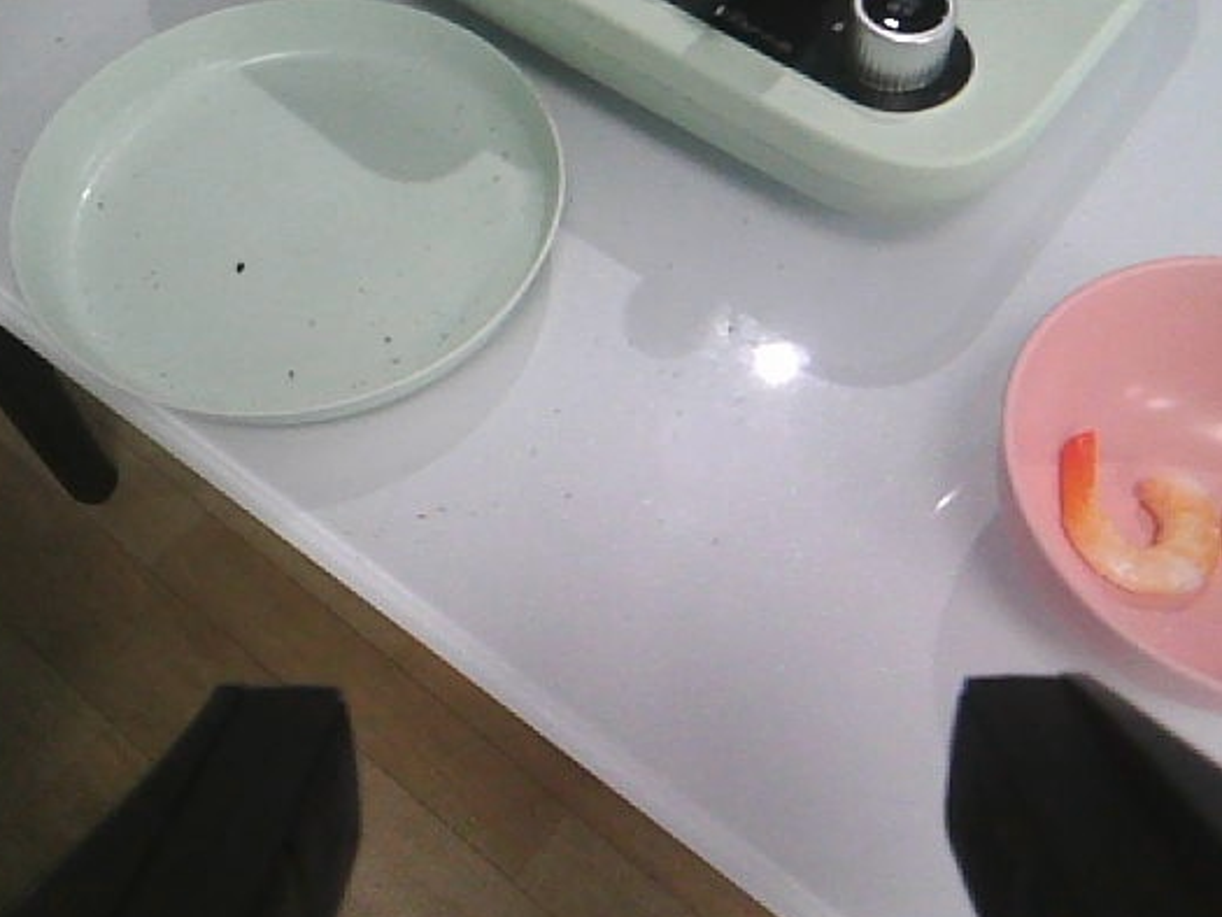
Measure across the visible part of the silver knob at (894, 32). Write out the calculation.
Real size ≈ 3.0 cm
Edge pixels: (853, 32), (953, 32)
Size in the image = 953 - 853 = 100 px
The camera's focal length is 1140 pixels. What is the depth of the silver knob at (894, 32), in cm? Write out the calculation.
Depth = focal length × real size / size in the image = 1140 × 3.0 / 100 = 34.2 cm
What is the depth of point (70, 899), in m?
0.076
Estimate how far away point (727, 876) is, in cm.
30.8
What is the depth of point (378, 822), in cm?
106.6
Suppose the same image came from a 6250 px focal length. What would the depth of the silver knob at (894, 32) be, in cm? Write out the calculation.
Depth = focal length × real size / size in the image = 6250 × 3.0 / 100 = 187.5 cm
